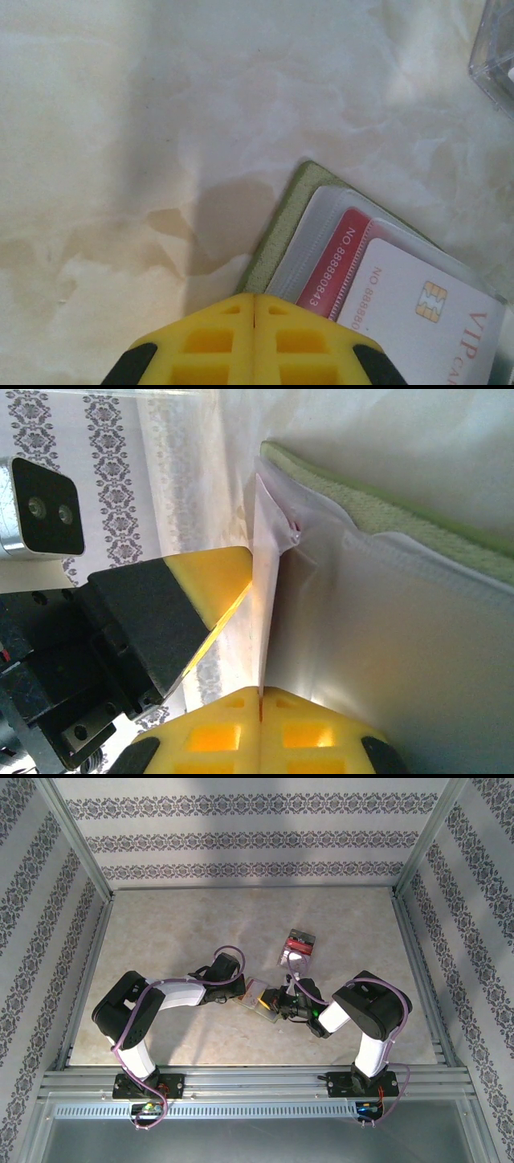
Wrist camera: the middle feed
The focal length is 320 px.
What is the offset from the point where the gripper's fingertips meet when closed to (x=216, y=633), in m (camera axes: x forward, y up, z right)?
(0.045, 0.014, -0.018)

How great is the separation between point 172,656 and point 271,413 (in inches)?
4.04

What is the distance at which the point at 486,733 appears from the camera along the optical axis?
6.0 centimetres

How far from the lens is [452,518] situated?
60mm

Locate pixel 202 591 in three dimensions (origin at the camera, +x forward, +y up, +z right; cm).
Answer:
(12.5, -0.3, -2.2)

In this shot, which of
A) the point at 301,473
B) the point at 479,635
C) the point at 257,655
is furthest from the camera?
the point at 257,655

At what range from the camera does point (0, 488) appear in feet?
0.434

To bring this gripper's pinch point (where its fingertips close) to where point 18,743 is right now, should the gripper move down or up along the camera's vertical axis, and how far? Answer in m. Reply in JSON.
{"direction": "down", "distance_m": 0.031}

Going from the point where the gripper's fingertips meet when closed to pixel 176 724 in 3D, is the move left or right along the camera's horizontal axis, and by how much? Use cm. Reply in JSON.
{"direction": "left", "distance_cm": 1.8}

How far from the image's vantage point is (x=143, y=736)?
0.210 feet

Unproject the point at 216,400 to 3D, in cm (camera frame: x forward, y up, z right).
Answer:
(17.9, 10.6, -2.3)

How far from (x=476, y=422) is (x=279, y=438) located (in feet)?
0.249

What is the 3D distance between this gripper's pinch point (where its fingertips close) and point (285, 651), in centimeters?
4.7

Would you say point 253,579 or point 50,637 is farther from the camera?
point 253,579

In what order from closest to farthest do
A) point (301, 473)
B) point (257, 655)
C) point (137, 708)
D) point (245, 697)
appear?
point (245, 697) → point (301, 473) → point (137, 708) → point (257, 655)

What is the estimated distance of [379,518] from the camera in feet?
0.249

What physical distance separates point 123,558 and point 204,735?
0.665 m

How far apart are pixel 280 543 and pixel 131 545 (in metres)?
0.627

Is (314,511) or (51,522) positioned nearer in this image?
(314,511)

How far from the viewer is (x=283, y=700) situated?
81mm

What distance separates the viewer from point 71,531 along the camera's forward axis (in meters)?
0.166

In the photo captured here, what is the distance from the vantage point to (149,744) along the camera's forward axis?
0.061 metres

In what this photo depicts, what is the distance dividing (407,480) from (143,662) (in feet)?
0.368

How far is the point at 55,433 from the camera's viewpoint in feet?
2.094

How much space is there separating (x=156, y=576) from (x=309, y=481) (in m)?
0.068

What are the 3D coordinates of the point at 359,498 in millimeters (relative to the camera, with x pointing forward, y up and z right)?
(81, 22, 26)
